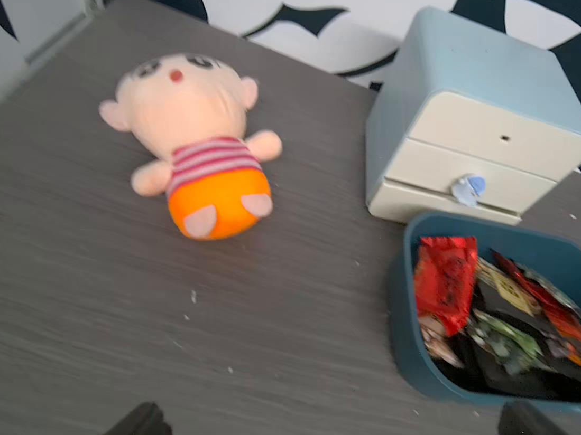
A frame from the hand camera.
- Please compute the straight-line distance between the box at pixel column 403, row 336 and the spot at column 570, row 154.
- 0.23 m
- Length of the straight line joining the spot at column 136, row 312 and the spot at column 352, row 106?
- 0.39 m
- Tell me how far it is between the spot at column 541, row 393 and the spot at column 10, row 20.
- 0.66 m
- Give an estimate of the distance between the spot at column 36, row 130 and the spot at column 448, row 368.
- 0.46 m
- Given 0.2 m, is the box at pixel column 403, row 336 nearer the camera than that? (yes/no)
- no
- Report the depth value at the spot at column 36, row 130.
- 0.39 m
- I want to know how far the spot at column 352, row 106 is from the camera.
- 0.52 m
